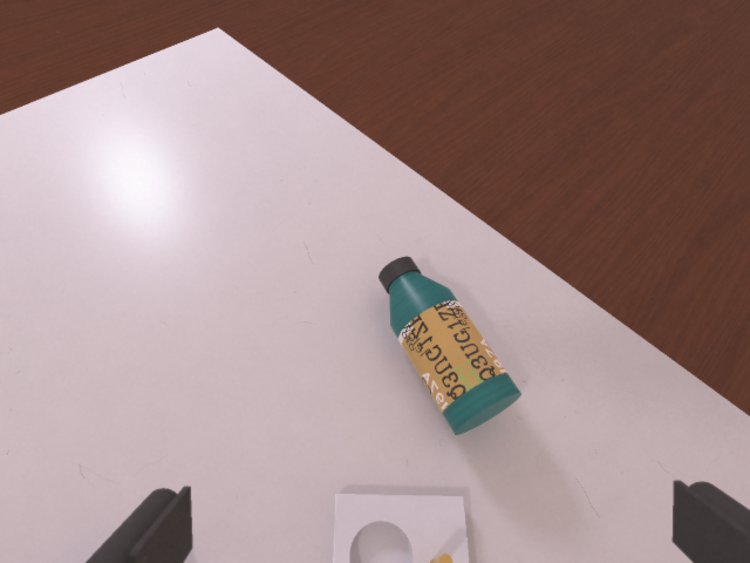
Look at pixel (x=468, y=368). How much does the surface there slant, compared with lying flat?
14 deg.
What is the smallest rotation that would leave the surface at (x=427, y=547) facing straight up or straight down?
0 deg.
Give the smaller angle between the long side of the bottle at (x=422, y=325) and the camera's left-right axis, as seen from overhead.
62 deg.
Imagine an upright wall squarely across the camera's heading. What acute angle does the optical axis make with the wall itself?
34 deg.
